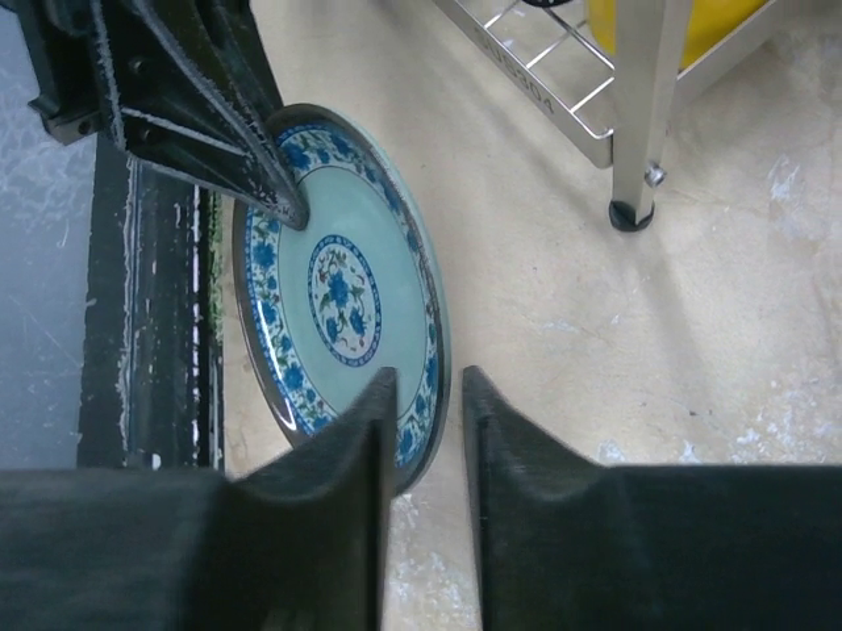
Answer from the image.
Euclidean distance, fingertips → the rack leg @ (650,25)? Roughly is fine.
0.12m away.

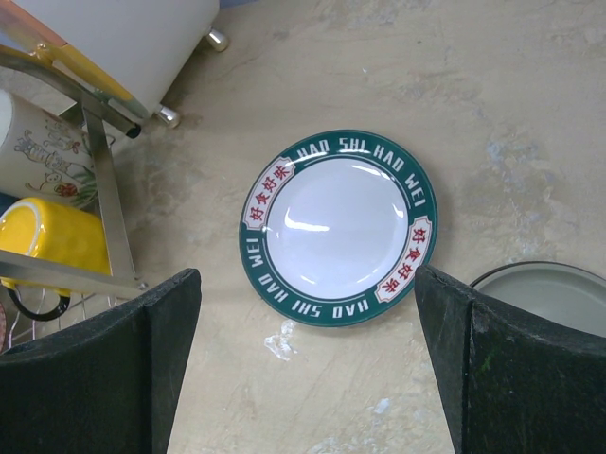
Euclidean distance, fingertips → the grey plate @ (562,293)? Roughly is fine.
0.24m away.

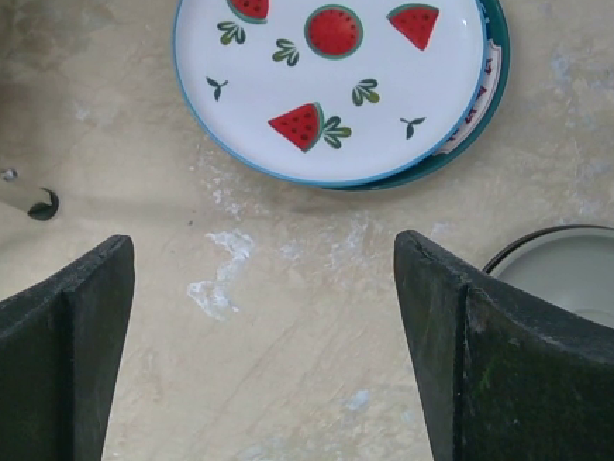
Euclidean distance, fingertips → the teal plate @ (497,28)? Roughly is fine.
0.29m away.

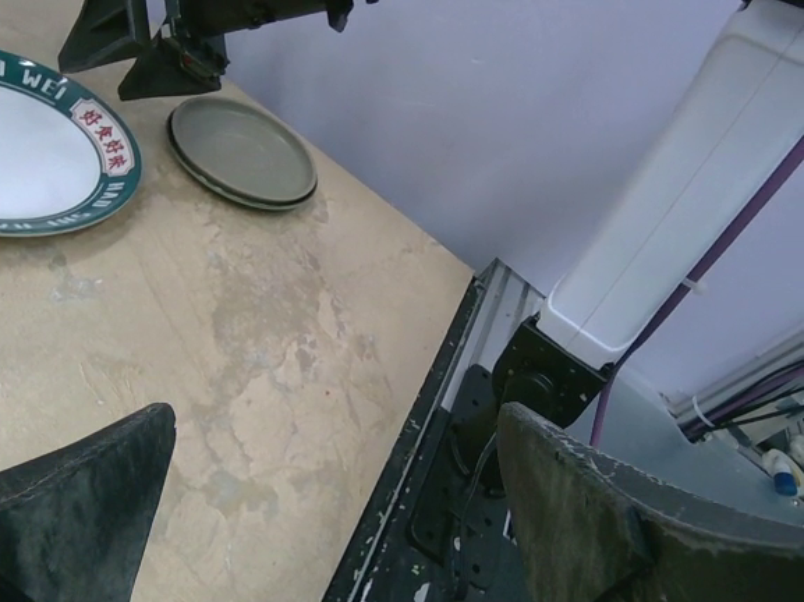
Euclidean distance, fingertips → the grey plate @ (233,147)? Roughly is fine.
0.44m away.

